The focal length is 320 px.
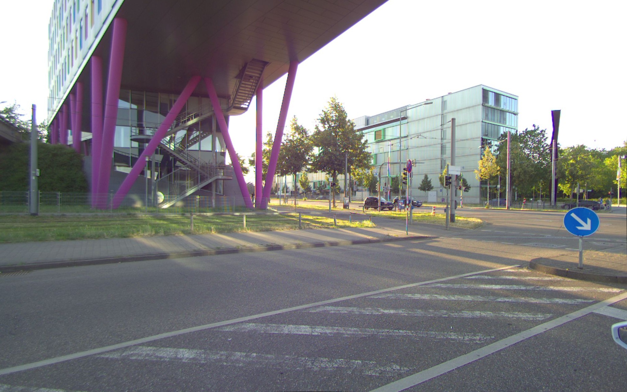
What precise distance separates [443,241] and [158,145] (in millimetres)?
28798

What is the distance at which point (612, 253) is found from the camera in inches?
327

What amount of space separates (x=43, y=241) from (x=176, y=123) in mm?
22092

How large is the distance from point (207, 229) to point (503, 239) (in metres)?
11.6

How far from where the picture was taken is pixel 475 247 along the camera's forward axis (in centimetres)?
1030

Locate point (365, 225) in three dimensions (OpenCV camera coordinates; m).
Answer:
(2.50, 1.33, 16.08)

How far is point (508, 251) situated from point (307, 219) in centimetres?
1172

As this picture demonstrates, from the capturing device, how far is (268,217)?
67.5ft

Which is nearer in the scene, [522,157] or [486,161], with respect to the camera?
[486,161]

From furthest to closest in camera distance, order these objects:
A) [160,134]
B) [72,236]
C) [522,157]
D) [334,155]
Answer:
[522,157], [334,155], [160,134], [72,236]

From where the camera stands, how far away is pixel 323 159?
38515 millimetres

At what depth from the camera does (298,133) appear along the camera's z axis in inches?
1933

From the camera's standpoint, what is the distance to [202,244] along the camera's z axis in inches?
380

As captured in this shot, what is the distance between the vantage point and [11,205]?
69.4 ft

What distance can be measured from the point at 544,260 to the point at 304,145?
41671mm

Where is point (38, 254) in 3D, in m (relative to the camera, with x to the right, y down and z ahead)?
(-6.55, 1.28, 7.59)

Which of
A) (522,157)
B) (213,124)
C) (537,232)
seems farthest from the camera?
(522,157)

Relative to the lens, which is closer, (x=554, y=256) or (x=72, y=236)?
(x=554, y=256)

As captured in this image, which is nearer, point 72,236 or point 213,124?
point 72,236

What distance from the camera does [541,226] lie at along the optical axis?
17.4m

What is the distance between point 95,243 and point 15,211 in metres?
13.5

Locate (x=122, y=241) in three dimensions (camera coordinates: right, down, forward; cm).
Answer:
(-583, 124, 971)

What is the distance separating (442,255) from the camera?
8635 millimetres
